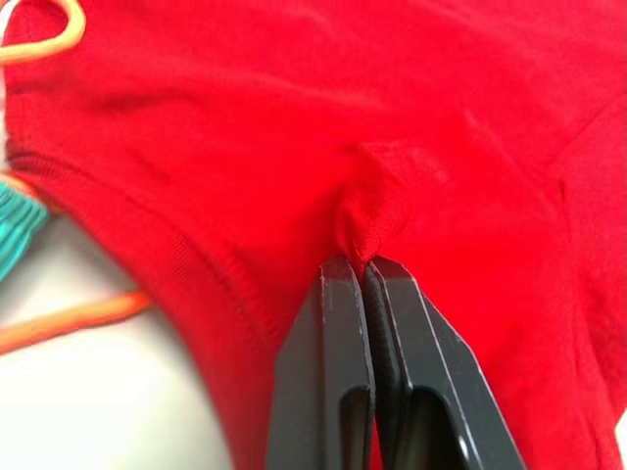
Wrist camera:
Q: For the spot at (512,115) and the spot at (498,351), how much farther from the camera is the first? A rough figure will do.
A: The spot at (512,115) is farther by 5 centimeters.
Q: Please verify whether the lens is less than 20 centimeters from the spot at (28,304). Write 1 for yes and 0 for no.
A: 1
Q: Is it more than 7.4 centimeters from the camera to the spot at (175,219)? Write 1 for yes and 0 for no.
A: 1
Q: When you look at this picture and think about how far things are from the camera, which would you say is nearer, the spot at (365,102) or the spot at (22,148)?
A: That's the spot at (22,148).
Q: At what distance from the camera does the spot at (210,169) appear? A rough figure will do.
A: Approximately 12 centimeters.
